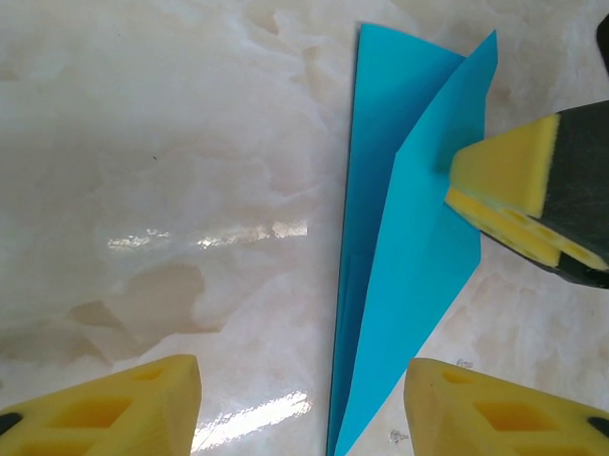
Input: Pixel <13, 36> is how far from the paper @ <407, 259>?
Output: They're about 156 millimeters apart.
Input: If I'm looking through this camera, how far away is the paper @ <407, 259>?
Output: 174 millimeters.
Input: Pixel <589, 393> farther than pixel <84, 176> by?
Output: by 170 millimeters
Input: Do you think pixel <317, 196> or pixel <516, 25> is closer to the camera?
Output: It's pixel <317, 196>.
